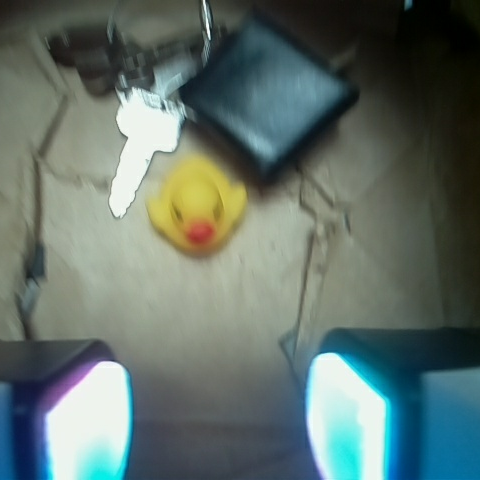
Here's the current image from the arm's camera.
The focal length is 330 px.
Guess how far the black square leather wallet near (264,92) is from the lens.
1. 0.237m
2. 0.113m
2.
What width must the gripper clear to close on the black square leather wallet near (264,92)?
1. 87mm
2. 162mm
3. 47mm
3.
